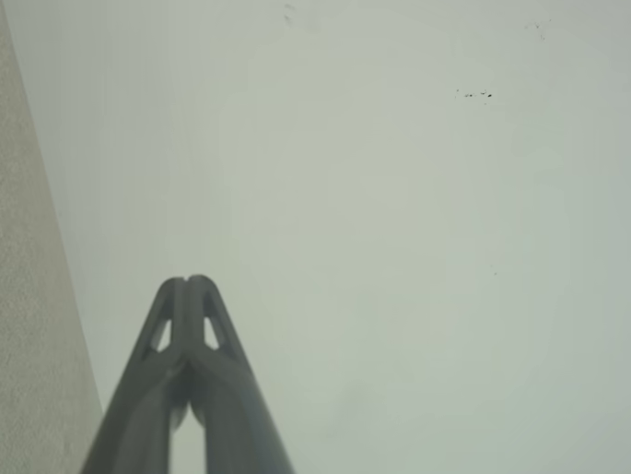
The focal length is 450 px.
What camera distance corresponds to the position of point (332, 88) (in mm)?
577

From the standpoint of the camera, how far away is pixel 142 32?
0.510 m

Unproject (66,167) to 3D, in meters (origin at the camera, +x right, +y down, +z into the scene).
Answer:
(-0.353, -0.103, 0.588)

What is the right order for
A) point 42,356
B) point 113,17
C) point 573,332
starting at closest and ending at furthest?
point 42,356
point 113,17
point 573,332

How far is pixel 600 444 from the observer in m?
0.979

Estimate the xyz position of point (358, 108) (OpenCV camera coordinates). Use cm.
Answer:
(4.9, -15.9, 59.4)

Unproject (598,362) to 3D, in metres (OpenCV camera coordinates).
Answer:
(0.467, 0.214, 0.863)

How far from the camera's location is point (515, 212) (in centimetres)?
70.1

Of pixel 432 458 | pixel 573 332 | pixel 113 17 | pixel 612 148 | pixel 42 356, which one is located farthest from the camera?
pixel 432 458

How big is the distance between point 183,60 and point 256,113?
0.360ft

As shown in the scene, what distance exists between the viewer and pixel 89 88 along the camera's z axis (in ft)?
1.753

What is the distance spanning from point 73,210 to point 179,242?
0.169 m

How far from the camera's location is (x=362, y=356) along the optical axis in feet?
2.641

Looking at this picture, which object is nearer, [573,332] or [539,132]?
[539,132]

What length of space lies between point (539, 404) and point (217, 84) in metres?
0.796

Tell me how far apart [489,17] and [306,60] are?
0.210 m

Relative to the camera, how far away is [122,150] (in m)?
0.584

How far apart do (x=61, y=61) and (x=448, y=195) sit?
53.8cm

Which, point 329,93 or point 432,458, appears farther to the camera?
point 432,458

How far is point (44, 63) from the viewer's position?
0.509 meters

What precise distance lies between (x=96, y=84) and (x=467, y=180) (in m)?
0.504

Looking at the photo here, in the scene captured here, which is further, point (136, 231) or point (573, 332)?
point (573, 332)

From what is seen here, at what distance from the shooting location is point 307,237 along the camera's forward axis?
67.6 centimetres
